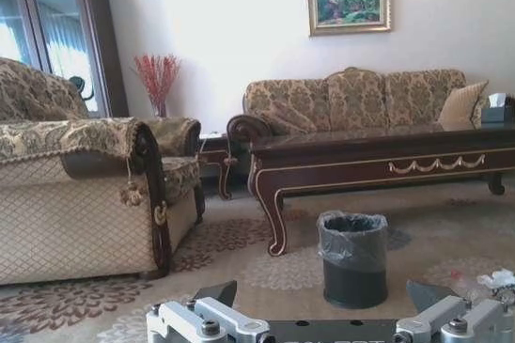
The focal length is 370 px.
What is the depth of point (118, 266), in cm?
149.3
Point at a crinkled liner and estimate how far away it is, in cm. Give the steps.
Position in the image: (351, 238)
Edge pixels: (319, 239), (386, 243)
Apparent size = √((386 - 319)² + (243 - 239)²) = 67 px
Actual size ≈ 21.6 cm
Depth = focal length × actual size / apparent size = 370 × 21.6 / 67 = 119.3 cm
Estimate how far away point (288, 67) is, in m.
3.565
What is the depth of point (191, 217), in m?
2.129
